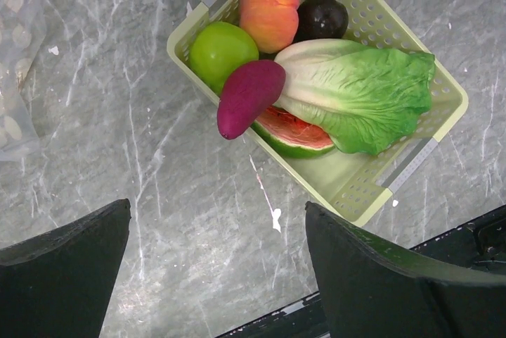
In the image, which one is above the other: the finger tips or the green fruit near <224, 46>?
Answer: the green fruit near <224, 46>
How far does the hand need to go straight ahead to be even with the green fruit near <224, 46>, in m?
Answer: 0.225 meters
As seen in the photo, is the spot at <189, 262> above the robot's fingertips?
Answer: no
